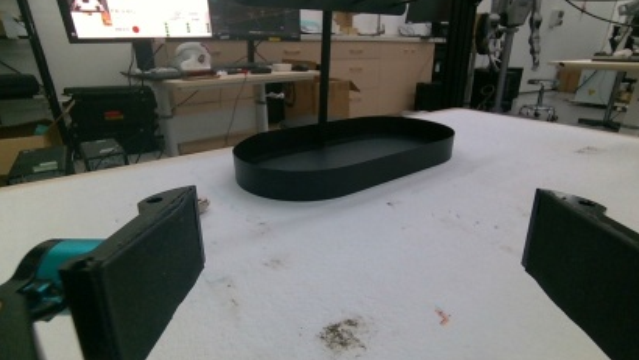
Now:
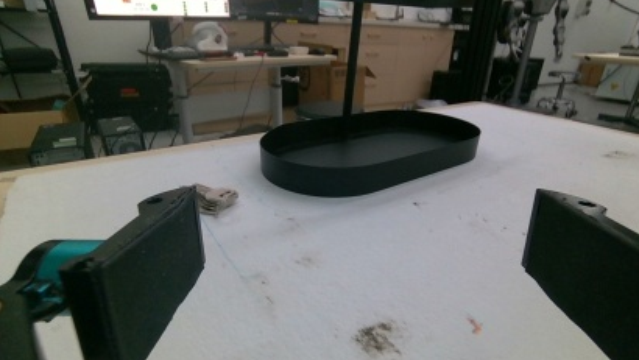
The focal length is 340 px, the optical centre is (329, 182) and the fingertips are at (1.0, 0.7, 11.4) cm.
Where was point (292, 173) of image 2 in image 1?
[265, 179]
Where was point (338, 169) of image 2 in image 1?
[312, 172]
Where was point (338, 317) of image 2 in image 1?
[304, 315]
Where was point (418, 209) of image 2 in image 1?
[392, 209]
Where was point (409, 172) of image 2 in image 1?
[383, 173]
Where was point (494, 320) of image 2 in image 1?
[463, 310]
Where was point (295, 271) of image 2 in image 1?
[263, 274]
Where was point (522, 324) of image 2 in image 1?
[491, 313]
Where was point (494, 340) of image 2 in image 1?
[462, 330]
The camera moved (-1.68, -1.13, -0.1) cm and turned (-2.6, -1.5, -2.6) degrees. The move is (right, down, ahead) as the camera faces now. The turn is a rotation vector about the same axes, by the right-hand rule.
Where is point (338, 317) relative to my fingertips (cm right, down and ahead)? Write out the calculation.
Same point in image 1: (304, 315)
Lens distortion: small
Without the rotation = (304, 315) rotated by (2.6, 1.5, 2.6) degrees = (308, 296)
Disparity in x = 308 - 338 = -30 px
Pixels from centre = 308 - 329 = -21 px
Depth = (focal length · move right - pixels from centre · move ahead) / disparity = (340 · (-1.68) - (-21) · (-0.1)) / (-30) = (-571.2 - 2.1) / (-30) = -573.3 / (-30) = 19.1 cm
Right of the camera = (x - centre x) · depth / focal length = (338 - 329) · 19.1 / 340 = 0.5 cm
Down from the camera = (y - centre y) · depth / focal length = (317 - 182) · 19.1 / 340 = 7.6 cm
From the fingertips = (right, down, depth) - fingertips = (0.5, 7.6, 19.1) - (1.0, 0.7, 11.4) = (-0.5, 6.9, 7.7) cm
Between the fingers? no
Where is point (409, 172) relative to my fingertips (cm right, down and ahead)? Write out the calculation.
Same point in image 1: (383, 173)
Lens distortion: small
Without the rotation = (383, 173) rotated by (2.6, 1.5, 2.6) degrees = (393, 160)
Disparity in x = 393 - 409 = -16 px
Pixels from centre = 393 - 329 = 64 px
Depth = (focal length · move right - pixels from centre · move ahead) / disparity = (340 · (-1.68) - 64 · (-0.1)) / (-16) = (-571.2 - (-6.4)) / (-16) = -564.8 / (-16) = 35.3 cm
Right of the camera = (x - centre x) · depth / focal length = (409 - 329) · 35.3 / 340 = 8.3 cm
Down from the camera = (y - centre y) · depth / focal length = (172 - 182) · 35.3 / 340 = -1.0 cm
From the fingertips = (right, down, depth) - fingertips = (8.3, -1.0, 35.3) - (1.0, 0.7, 11.4) = (7.3, -1.7, 23.9) cm
Between the fingers? no
